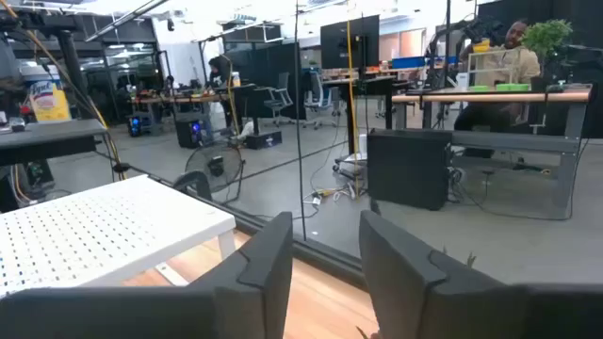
Need to know: does aligning with the white perforated board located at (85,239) require a leftward move of the jaws? Yes or no? -> yes
Estimate the vertical offset, in the gripper frame, from the end-effector axis to the white perforated board. In centimetres, please. Round it. -> down 9
How much approach distance remains between the fingertips and the white perforated board? In centimetres, please. Round it. Number only. -> 12
